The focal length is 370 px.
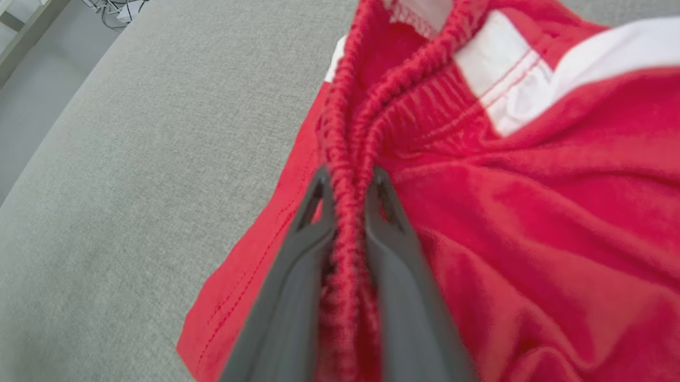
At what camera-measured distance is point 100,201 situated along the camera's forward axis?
27.2 cm

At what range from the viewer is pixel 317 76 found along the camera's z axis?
0.215 meters

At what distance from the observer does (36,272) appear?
0.277m

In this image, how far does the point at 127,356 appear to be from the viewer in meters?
0.201

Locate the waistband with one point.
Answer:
(402, 92)

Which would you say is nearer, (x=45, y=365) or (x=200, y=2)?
(x=45, y=365)

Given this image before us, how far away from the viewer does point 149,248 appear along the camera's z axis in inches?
8.78

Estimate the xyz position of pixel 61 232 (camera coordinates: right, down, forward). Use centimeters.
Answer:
(-20.5, 3.0, 28.1)

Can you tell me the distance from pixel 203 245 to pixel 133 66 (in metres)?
0.247

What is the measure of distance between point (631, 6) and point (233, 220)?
21.1 cm

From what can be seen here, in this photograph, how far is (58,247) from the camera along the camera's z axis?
27.4 cm

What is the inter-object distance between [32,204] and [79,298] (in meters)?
0.149

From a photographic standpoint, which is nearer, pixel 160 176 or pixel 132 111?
pixel 160 176

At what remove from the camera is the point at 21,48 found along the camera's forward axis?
2.543 metres

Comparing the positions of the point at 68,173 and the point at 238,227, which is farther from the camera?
the point at 68,173

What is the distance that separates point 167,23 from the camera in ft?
1.207

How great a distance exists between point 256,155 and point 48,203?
0.219m

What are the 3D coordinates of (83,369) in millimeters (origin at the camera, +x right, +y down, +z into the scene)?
(-141, 98, 215)
